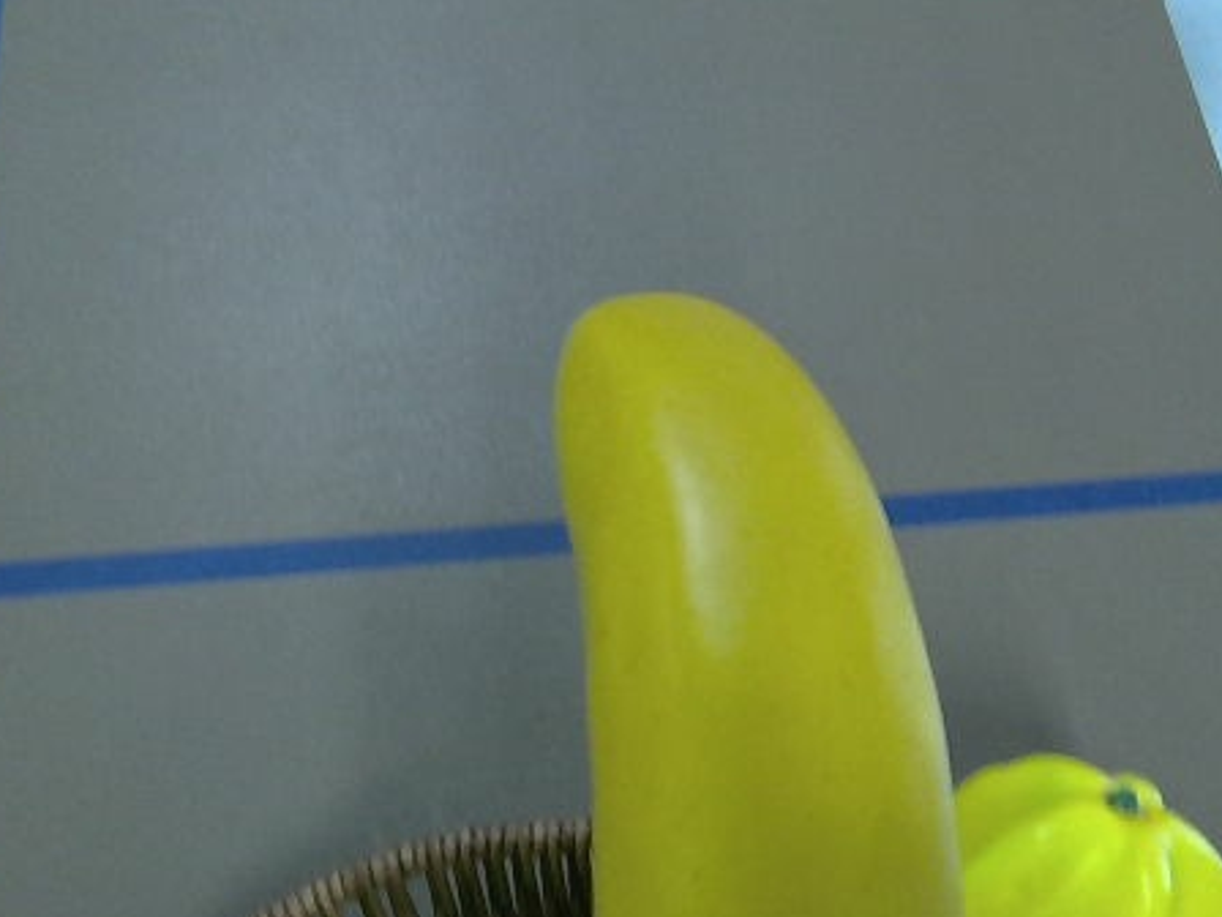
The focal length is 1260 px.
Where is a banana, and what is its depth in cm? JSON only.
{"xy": [778, 899], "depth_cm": 13.3}
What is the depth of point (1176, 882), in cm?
23.0
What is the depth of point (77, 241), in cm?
36.4
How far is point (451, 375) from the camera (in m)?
0.358
